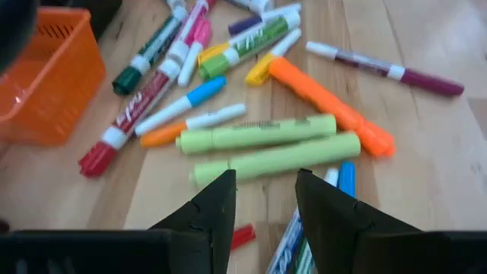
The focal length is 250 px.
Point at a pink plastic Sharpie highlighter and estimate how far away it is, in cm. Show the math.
Pixel: (408, 76)
Endpoints: (307, 46), (462, 92)
Size in the image = √((462 − 307)² + (92 − 46)²) = 162 px
Real size ≈ 13.5 cm
Depth = focal length × real size ÷ size in the image = 250 × 13.5 ÷ 162 = 20.8 cm
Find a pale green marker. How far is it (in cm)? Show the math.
Pixel: (249, 134)
Endpoints: (176, 143), (336, 124)
Size in the image = √((336 − 176)² + (143 − 124)²) = 161 px
Real size ≈ 12.1 cm
Depth = focal length × real size ÷ size in the image = 250 × 12.1 ÷ 161 = 18.8 cm
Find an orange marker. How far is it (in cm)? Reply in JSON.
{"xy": [376, 139], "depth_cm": 17.5}
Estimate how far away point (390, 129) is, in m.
0.196
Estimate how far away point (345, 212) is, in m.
0.068
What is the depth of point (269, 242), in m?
0.160
